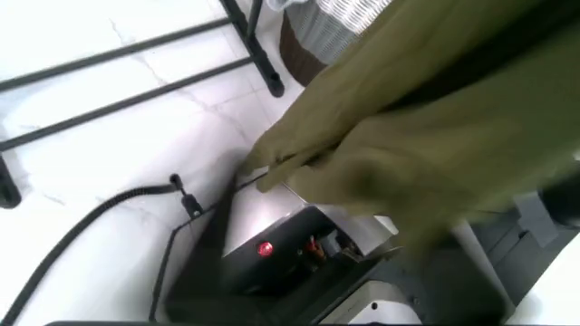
1. Quick one: the point at (x=192, y=100) nearer the lens than the point at (x=252, y=220)? Format: JSON
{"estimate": false}
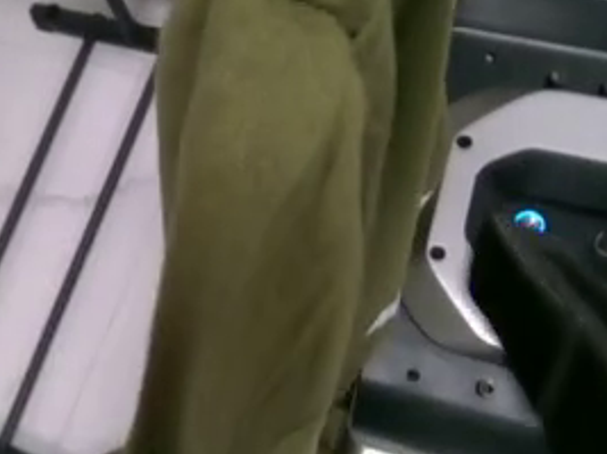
2. Quick one: the point at (x=521, y=98) nearer the lens than the point at (x=37, y=64)? Format: JSON
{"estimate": true}
